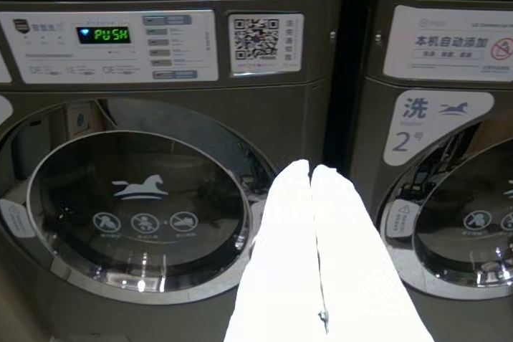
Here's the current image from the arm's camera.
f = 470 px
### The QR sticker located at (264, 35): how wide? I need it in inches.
3.8 in.

